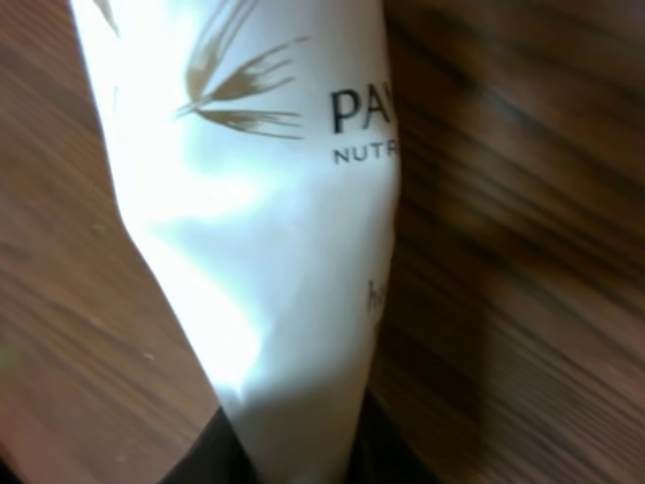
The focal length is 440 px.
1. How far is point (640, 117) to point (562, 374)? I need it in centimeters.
6.4
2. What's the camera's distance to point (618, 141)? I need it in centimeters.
9.4
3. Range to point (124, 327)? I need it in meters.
0.188
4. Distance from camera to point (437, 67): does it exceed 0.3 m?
no
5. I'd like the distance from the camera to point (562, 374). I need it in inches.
4.5
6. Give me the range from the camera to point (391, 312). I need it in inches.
5.1
